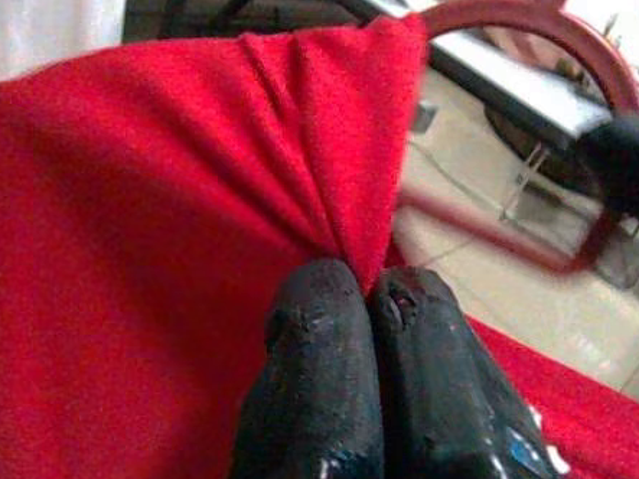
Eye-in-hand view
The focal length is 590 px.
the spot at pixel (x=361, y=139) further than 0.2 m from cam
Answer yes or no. No.
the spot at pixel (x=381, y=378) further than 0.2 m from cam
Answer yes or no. No.
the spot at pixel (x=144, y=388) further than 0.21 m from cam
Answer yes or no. No.
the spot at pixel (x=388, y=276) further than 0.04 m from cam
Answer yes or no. Yes.
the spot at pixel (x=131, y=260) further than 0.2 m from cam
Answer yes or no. No.
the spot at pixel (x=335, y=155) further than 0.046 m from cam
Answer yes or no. Yes.
